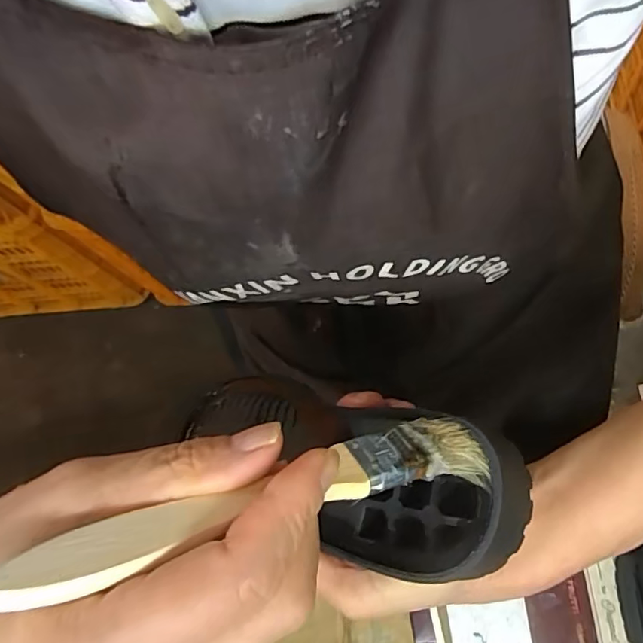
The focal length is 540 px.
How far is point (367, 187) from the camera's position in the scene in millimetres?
192

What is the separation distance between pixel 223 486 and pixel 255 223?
89 millimetres

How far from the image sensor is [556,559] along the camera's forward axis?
210 mm

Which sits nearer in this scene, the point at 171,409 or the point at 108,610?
the point at 108,610

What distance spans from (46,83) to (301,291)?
113 mm

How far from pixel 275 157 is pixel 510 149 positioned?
0.085m

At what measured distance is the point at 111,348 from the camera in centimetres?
124.7

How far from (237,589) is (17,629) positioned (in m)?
0.052

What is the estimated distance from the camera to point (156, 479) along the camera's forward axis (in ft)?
0.523

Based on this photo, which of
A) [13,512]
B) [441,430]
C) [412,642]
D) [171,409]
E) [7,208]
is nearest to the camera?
[13,512]

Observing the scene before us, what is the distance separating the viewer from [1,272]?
1145 mm

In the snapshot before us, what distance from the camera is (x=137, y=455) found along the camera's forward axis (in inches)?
6.56

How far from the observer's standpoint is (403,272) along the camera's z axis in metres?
0.235

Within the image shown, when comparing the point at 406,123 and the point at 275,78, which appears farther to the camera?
the point at 406,123

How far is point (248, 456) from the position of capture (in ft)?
0.533

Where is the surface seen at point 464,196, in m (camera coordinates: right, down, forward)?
(0.057, -0.048, 0.206)

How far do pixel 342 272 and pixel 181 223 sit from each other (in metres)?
0.063

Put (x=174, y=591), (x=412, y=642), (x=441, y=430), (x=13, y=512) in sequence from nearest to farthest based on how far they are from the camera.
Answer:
(x=174, y=591)
(x=13, y=512)
(x=441, y=430)
(x=412, y=642)

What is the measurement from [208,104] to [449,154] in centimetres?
8.0

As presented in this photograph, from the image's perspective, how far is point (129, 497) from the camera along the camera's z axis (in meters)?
0.157

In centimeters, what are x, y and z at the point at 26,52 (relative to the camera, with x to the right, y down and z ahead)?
(-8.7, -8.1, 19.3)

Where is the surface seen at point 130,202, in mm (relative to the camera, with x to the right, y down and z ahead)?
(-63, -40, 208)

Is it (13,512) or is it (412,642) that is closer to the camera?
(13,512)
